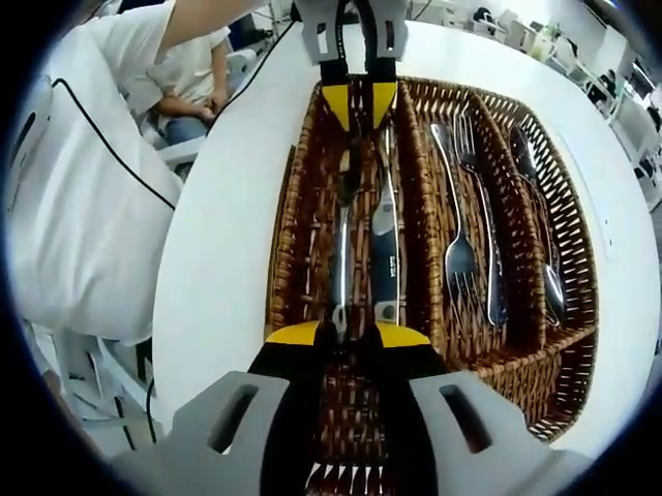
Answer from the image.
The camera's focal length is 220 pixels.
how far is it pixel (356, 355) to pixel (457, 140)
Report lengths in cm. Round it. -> 22 cm.
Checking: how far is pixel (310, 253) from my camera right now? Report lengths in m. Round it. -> 0.16 m.
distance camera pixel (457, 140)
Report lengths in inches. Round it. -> 8 in.
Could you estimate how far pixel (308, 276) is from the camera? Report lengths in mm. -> 156 mm.
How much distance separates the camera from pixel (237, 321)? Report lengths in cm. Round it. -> 15 cm.
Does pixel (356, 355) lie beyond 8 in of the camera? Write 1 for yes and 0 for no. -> 0
